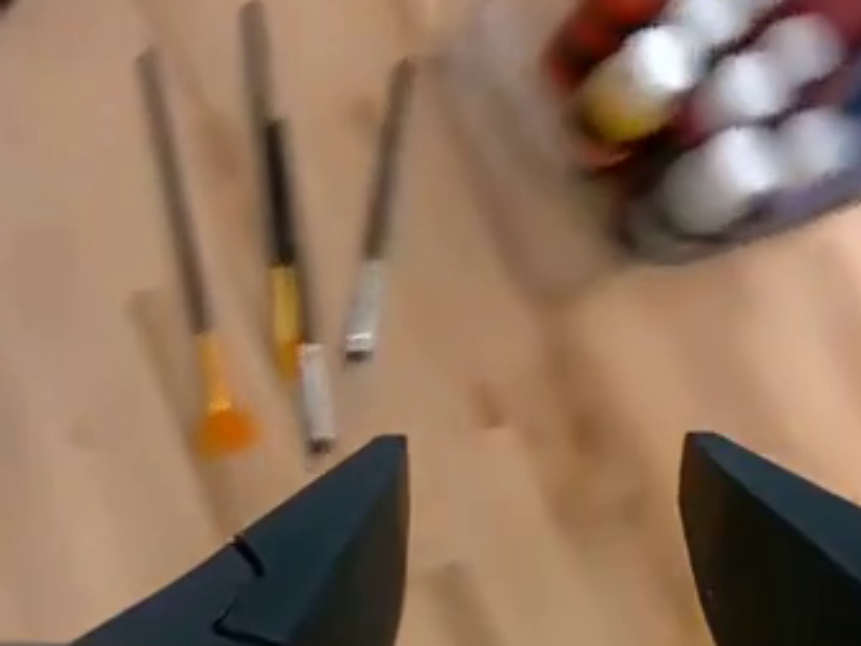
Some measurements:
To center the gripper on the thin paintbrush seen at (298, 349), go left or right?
left
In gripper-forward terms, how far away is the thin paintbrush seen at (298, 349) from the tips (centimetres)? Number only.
23.4
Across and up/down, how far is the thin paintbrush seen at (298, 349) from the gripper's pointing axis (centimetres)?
left by 9.0 / down by 7.5
